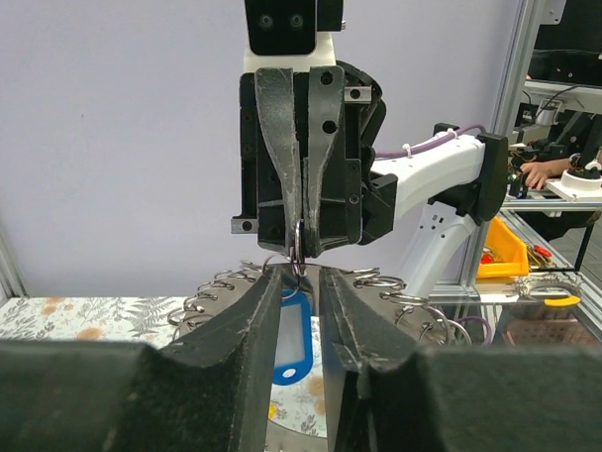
Input: What depth does the camera see the point at (x=402, y=240) at?
A: 148.5 centimeters B: 85.1 centimeters
Output: B: 85.1 centimeters
Input: which one closer to camera, the point at (x=563, y=90) or the point at (x=13, y=106)?
A: the point at (x=563, y=90) B: the point at (x=13, y=106)
Output: B: the point at (x=13, y=106)
Input: Seen from the camera, which is farther off, the point at (x=393, y=131) or the point at (x=557, y=138)?
A: the point at (x=557, y=138) B: the point at (x=393, y=131)
Output: A: the point at (x=557, y=138)
Input: The point at (x=95, y=229) or the point at (x=546, y=155), which one's closer?
A: the point at (x=95, y=229) B: the point at (x=546, y=155)
Output: A: the point at (x=95, y=229)
Input: Estimate, in the real 3D scene, the distance from the point at (x=402, y=240) to the point at (x=393, y=131).
A: 15.6 centimeters B: 25.0 centimeters C: 39.9 centimeters
Output: B: 25.0 centimeters
Input: What's the straight distance from the point at (x=557, y=138) over to the point at (x=95, y=229)?
A: 130.2 centimeters B: 63.9 centimeters C: 91.2 centimeters D: 44.7 centimeters
Output: A: 130.2 centimeters
